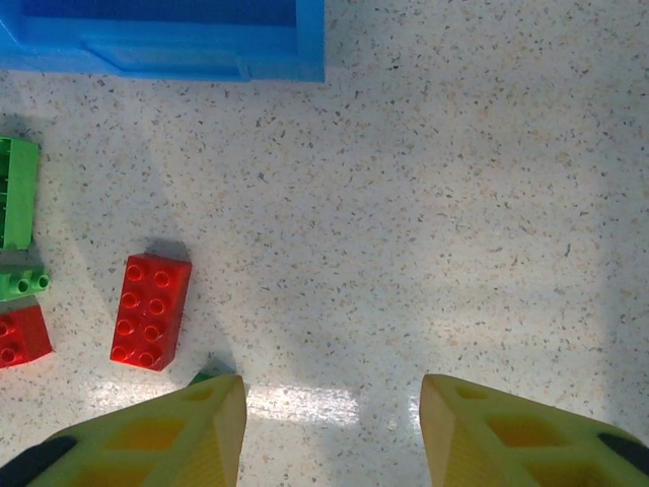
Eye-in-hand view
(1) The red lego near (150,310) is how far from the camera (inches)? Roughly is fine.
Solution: 9
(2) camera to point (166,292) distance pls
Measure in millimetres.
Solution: 226
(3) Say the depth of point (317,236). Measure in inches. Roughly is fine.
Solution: 10
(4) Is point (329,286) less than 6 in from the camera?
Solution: No
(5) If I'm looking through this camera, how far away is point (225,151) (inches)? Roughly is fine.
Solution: 9
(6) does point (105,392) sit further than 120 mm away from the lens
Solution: Yes
